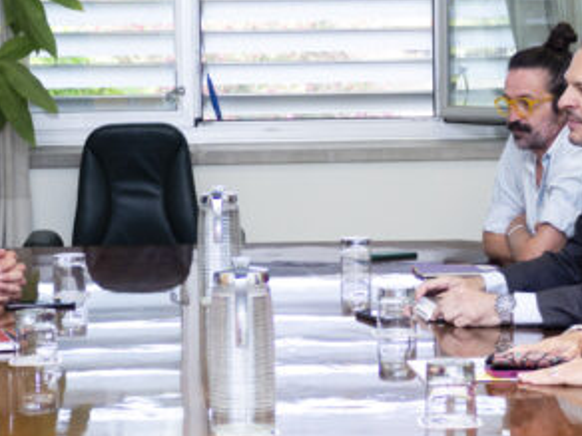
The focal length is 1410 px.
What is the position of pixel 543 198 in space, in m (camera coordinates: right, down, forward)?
(0.75, -0.06, 4.20)

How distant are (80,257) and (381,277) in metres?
0.80

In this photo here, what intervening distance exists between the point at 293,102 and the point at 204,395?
13.3ft

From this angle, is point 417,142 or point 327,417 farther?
point 417,142

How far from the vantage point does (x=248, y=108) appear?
6137 millimetres

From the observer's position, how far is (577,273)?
3.61 metres

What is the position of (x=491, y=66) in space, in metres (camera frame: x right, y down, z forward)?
(0.82, -0.62, 5.82)

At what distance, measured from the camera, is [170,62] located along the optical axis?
603cm

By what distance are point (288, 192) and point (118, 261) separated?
71.8 inches

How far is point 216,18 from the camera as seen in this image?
6051mm

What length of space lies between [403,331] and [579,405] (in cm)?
61

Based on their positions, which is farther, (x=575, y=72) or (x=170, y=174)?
(x=170, y=174)

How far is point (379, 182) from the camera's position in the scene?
19.5ft

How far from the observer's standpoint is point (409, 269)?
3.73 m

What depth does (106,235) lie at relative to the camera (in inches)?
214

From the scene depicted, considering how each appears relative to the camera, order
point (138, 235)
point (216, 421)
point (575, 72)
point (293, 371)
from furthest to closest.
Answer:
point (138, 235)
point (575, 72)
point (293, 371)
point (216, 421)

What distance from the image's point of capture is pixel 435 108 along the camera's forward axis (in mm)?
6121

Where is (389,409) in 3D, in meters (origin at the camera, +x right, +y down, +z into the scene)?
(0.14, 0.28, 2.05)

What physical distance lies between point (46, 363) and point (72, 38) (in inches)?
145

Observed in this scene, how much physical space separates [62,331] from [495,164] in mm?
3404

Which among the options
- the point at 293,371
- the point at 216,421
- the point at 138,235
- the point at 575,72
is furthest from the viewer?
the point at 138,235

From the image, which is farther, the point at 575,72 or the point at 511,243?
the point at 511,243

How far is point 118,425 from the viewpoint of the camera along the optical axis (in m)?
1.98
